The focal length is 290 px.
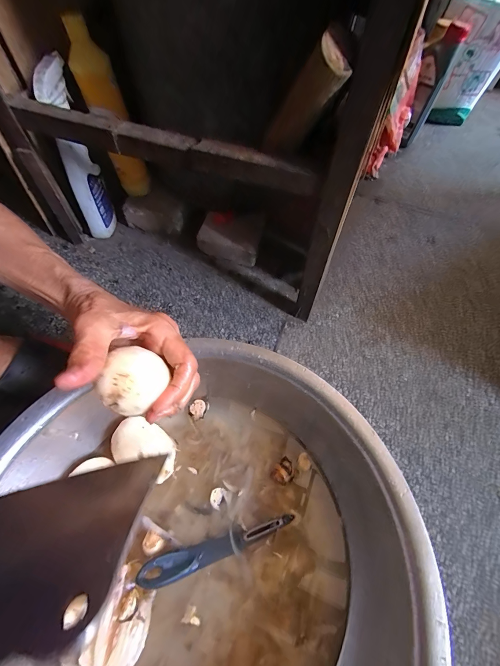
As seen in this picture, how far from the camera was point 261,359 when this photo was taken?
1.146 feet

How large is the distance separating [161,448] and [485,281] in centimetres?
68.7

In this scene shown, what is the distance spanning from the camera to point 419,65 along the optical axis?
74.3 cm

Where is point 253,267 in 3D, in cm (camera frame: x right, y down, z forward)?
(0.6, -12.7, 56.0)

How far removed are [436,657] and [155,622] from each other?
265 mm

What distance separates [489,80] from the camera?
848 mm

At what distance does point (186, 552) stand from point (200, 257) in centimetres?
47.5

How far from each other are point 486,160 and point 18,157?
1.257m

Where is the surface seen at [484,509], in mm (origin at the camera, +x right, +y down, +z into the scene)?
(318, 239, 390)

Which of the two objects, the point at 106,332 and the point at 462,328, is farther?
the point at 462,328

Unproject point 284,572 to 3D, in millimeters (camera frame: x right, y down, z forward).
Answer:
(40, 276, 333)

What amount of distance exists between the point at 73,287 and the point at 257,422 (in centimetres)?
28.5

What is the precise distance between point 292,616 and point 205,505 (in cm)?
14.4

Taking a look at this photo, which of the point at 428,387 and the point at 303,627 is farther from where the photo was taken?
the point at 428,387

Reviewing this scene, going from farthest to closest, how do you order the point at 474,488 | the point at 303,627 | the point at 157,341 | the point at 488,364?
1. the point at 488,364
2. the point at 474,488
3. the point at 303,627
4. the point at 157,341

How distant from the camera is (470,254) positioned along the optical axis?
635 millimetres

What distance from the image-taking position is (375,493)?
0.302 metres

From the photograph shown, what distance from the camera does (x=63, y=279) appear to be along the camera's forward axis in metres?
0.261

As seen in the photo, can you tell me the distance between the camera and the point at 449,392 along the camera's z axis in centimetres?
47.0

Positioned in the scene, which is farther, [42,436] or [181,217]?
[181,217]

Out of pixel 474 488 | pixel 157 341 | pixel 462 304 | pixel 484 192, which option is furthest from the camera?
pixel 484 192

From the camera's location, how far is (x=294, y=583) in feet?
1.079

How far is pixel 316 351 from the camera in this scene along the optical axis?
0.493 metres
